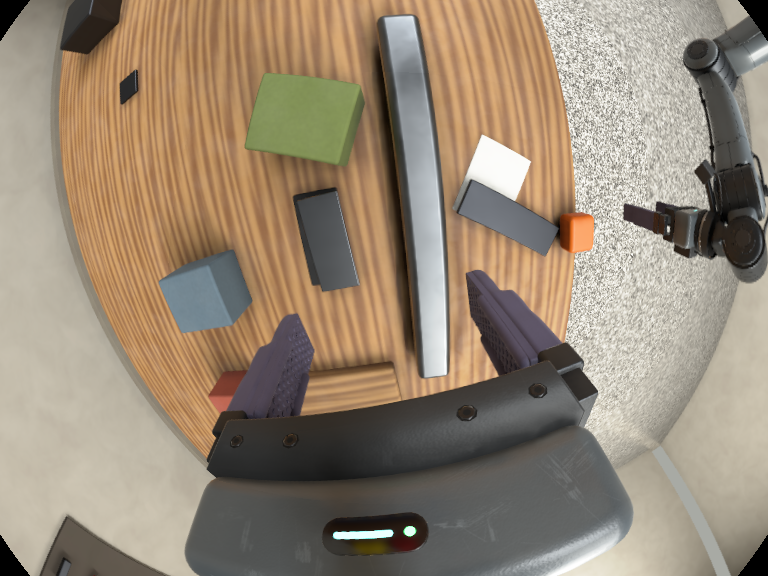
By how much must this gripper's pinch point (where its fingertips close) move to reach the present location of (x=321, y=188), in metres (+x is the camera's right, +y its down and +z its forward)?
(-0.082, -0.144, 0.181)

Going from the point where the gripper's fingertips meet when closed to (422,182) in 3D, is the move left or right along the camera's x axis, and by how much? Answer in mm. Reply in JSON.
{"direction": "right", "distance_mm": 42}

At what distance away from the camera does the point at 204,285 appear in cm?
30.7

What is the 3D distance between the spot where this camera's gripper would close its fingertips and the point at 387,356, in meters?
0.304

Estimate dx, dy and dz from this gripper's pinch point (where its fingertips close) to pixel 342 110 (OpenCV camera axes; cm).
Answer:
(-4.2, -19.1, 7.8)

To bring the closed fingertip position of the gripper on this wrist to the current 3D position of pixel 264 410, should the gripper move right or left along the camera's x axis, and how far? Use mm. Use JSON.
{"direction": "left", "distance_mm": 44}

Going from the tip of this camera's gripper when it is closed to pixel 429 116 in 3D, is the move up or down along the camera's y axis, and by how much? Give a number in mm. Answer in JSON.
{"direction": "up", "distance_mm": 200}

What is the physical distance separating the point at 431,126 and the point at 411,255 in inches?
5.95

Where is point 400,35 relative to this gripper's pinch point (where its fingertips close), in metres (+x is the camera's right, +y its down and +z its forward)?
(0.018, -0.294, 0.060)

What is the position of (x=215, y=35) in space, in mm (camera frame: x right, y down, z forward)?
(-248, -372, 226)

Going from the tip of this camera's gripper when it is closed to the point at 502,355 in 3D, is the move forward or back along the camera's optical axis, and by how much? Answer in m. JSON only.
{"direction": "back", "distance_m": 0.048}

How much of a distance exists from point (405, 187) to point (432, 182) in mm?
31

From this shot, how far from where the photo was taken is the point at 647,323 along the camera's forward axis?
1.450 metres

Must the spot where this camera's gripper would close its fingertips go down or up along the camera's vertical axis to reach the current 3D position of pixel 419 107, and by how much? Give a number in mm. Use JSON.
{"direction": "up", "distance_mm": 209}

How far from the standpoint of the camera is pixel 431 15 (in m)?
0.232

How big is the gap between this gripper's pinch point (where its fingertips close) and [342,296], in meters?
0.251

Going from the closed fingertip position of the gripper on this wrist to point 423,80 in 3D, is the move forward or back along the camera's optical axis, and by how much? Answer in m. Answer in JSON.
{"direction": "forward", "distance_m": 0.084}

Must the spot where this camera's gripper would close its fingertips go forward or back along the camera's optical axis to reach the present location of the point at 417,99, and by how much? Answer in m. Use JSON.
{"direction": "forward", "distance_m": 0.094}

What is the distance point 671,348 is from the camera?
1.591 meters

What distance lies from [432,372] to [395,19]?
0.470 meters
